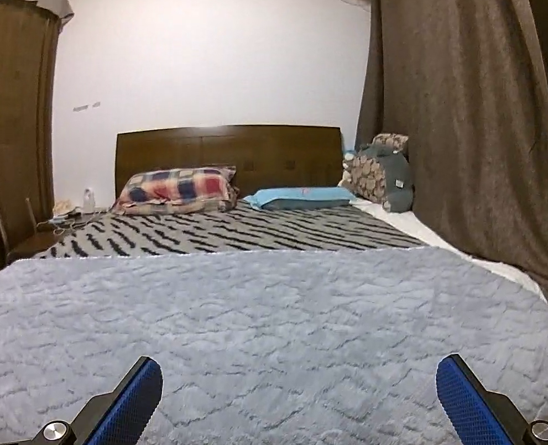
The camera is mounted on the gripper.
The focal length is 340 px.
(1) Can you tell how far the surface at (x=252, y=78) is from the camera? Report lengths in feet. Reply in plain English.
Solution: About 6.9 feet.
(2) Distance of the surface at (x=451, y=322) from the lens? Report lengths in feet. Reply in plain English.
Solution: Maybe 1.7 feet.
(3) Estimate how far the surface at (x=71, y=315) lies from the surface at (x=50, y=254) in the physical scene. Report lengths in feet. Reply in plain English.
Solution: Roughly 2.2 feet.
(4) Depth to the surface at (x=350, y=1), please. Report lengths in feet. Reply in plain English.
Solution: Approximately 6.7 feet.
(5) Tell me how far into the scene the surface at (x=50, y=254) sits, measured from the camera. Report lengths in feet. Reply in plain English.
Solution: That's 3.5 feet.
